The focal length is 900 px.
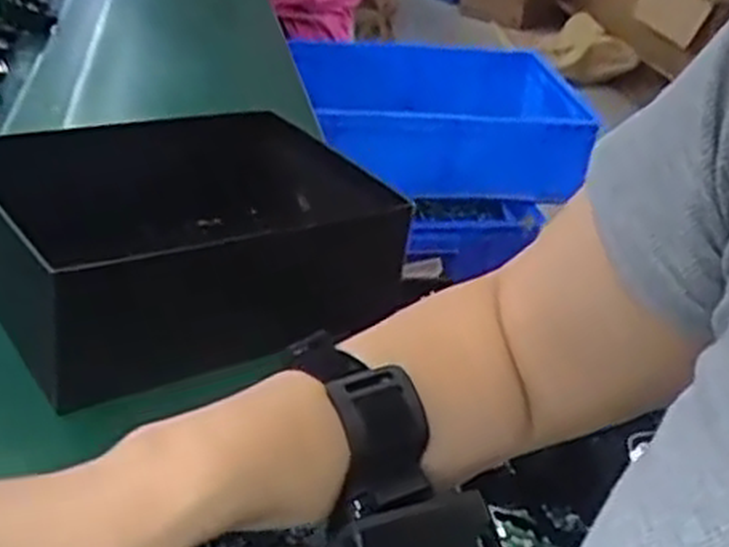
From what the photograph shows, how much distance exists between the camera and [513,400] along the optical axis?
382 mm

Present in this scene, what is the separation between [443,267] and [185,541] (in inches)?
40.73

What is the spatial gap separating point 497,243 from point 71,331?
933 mm

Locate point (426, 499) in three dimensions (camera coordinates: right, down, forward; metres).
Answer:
(0.024, 0.087, 0.348)

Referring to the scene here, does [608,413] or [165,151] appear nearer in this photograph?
[608,413]

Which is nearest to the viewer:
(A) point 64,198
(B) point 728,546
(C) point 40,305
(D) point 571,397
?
(B) point 728,546

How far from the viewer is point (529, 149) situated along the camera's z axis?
4.227ft

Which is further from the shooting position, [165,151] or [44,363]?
[165,151]

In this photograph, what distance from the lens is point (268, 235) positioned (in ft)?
1.61

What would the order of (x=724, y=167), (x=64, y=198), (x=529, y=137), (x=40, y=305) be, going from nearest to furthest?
(x=724, y=167)
(x=40, y=305)
(x=64, y=198)
(x=529, y=137)

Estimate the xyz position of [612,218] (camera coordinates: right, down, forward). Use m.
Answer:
(0.084, -0.018, 0.304)

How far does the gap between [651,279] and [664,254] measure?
12 millimetres

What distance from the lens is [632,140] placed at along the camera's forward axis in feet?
1.03

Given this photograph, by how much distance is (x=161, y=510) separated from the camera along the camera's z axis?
278 mm

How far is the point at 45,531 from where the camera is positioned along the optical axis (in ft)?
0.85

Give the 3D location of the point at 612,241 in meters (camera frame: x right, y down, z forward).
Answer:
(0.084, -0.011, 0.305)

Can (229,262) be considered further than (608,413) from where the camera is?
Yes

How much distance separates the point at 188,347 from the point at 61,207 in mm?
160

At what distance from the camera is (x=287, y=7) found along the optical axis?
157.8 centimetres

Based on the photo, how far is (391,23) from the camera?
2857mm

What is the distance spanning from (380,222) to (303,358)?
0.20 m

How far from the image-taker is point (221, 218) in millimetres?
661
